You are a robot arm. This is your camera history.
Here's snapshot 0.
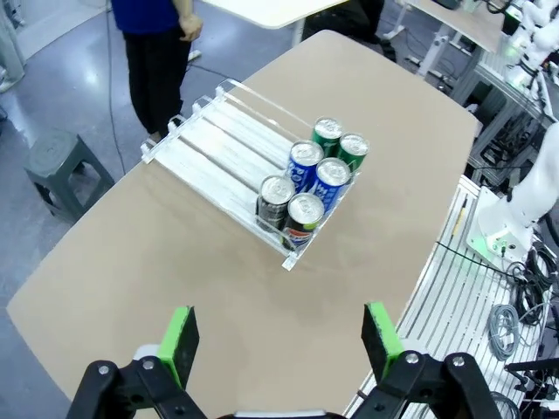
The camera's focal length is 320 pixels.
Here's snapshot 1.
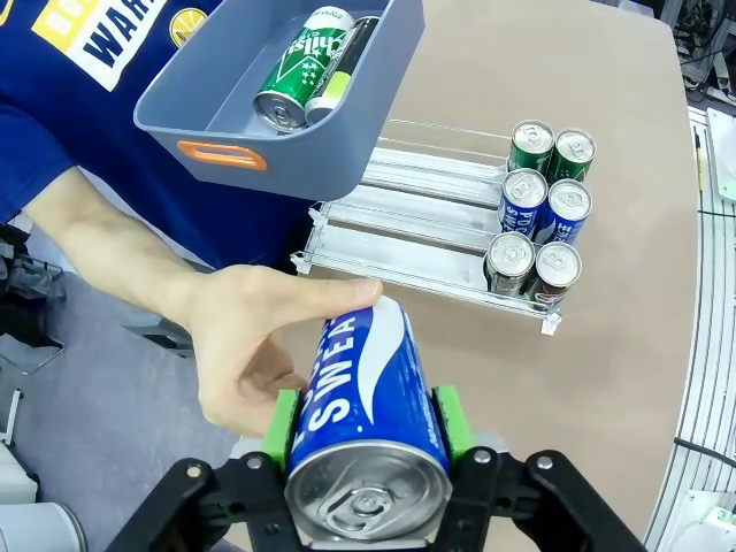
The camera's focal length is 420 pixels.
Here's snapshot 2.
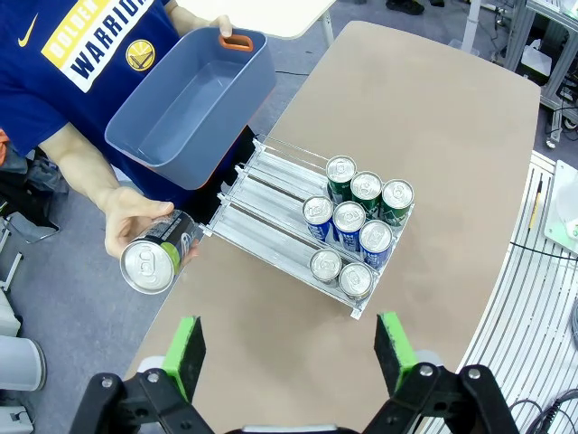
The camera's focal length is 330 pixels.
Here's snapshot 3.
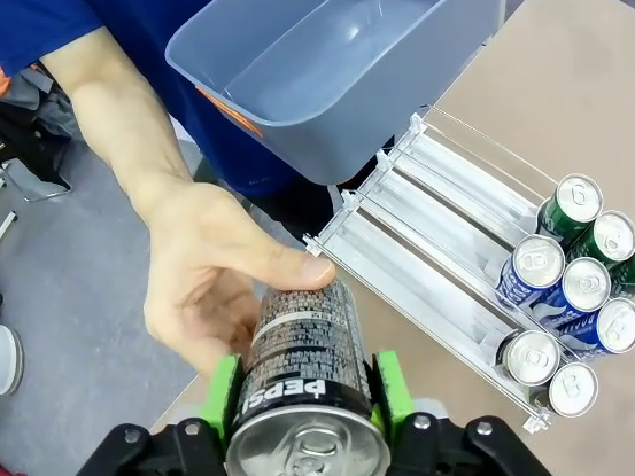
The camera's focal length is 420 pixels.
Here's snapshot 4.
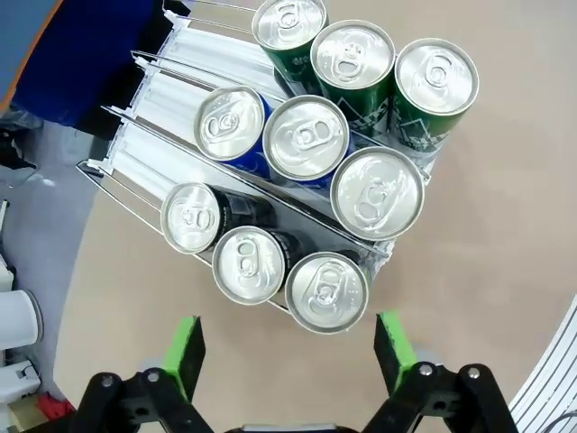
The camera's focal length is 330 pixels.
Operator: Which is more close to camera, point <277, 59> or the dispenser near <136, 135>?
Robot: Point <277, 59>.
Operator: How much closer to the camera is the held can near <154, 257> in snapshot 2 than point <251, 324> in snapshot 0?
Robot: 231 millimetres.
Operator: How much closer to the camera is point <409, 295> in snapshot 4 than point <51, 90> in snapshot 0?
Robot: 1544 millimetres.
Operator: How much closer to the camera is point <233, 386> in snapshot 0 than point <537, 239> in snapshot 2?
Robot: 216 millimetres.
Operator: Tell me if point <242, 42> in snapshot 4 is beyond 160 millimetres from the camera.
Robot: Yes.
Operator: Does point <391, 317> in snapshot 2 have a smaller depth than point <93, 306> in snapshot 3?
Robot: Yes.
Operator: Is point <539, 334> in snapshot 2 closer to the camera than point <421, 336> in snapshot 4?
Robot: No.
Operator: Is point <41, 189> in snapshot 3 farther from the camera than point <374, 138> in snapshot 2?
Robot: Yes.
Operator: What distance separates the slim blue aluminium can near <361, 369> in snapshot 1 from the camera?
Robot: 131 millimetres.
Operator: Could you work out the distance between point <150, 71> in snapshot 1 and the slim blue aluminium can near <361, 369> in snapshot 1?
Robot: 420 millimetres.
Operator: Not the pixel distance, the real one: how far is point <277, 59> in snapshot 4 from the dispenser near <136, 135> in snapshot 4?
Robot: 265 millimetres.
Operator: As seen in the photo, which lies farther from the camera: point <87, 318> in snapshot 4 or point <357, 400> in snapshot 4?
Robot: Point <87, 318> in snapshot 4.
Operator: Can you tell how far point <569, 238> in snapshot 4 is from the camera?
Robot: 251 millimetres.
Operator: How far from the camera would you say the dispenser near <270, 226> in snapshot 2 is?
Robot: 677 millimetres.
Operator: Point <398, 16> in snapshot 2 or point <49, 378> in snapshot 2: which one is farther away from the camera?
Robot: Point <398, 16> in snapshot 2.
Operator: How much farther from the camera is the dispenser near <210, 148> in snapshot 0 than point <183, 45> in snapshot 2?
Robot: 116 millimetres.
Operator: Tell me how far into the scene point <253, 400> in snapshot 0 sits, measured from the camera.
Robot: 438 millimetres.
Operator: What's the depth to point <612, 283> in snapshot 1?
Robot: 515 millimetres.
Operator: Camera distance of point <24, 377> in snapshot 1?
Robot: 1823 millimetres.
